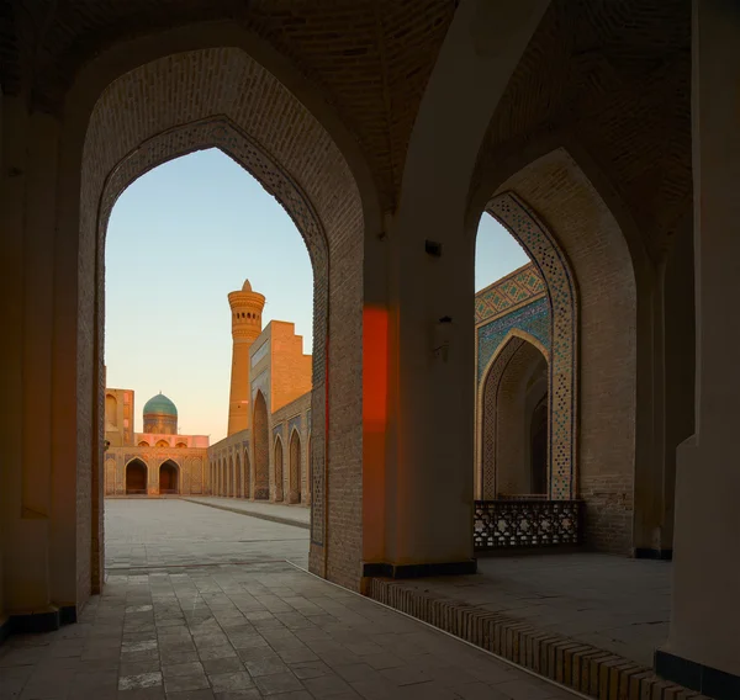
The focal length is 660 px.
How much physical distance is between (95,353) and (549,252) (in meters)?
5.56

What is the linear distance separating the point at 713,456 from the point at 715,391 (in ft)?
0.90

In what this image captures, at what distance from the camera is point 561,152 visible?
726cm

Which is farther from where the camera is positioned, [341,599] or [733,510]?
[341,599]

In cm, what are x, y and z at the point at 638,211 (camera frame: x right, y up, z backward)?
(304, 157, -750)

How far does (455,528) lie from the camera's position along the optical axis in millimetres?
5598

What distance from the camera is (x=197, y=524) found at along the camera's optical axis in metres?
14.4

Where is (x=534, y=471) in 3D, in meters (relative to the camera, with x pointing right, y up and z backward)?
(4.75, -3.51, -19.11)

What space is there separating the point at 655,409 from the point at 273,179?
486cm

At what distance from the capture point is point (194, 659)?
356 centimetres

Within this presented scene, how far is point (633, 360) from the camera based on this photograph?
740 cm

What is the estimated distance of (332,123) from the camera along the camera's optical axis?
5.77 meters

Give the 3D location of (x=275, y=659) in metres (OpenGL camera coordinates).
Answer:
(-0.50, -1.66, -3.54)

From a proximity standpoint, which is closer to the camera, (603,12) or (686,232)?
(603,12)

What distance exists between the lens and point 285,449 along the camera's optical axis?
2275cm

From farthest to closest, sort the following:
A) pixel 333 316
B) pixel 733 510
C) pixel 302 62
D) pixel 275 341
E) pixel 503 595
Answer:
1. pixel 275 341
2. pixel 333 316
3. pixel 302 62
4. pixel 503 595
5. pixel 733 510

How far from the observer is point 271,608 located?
16.0ft

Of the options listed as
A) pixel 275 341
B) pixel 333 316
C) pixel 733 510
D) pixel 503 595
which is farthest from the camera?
pixel 275 341

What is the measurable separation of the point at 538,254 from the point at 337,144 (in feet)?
12.5

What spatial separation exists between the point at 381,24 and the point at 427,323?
242 centimetres

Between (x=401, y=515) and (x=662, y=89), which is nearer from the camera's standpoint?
(x=401, y=515)

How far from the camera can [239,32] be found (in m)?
5.33

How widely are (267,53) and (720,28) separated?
3.63m
